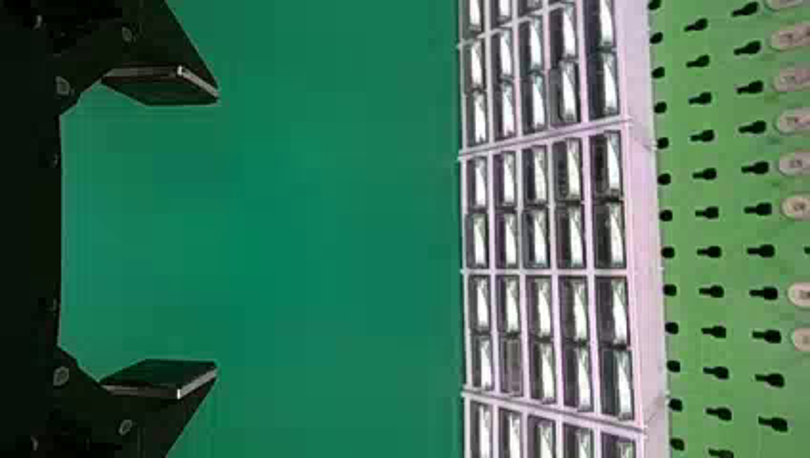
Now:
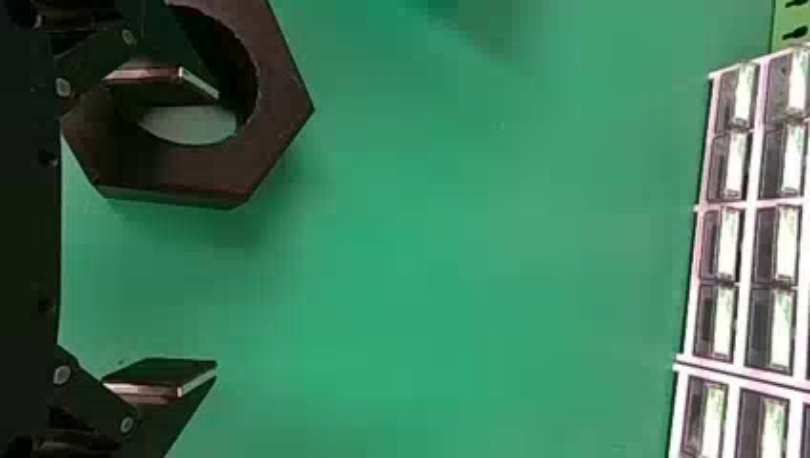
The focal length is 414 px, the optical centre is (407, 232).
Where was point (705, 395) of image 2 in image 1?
[476, 169]
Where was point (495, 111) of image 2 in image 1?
out of view
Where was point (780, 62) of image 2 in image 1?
out of view
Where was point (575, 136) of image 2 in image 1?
out of view
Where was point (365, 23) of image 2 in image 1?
out of view
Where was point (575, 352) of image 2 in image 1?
[377, 136]
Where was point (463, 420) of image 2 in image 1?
[295, 171]
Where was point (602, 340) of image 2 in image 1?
[397, 132]
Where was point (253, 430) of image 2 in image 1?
[130, 150]
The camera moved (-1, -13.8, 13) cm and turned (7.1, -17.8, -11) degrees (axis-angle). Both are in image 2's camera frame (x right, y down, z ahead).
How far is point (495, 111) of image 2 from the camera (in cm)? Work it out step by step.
Same point in image 1: out of view, so can't triangulate
Estimated depth ≈ 28.9 cm
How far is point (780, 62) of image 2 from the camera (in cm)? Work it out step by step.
Same point in image 1: out of view, so can't triangulate
Estimated depth ≈ 41.0 cm
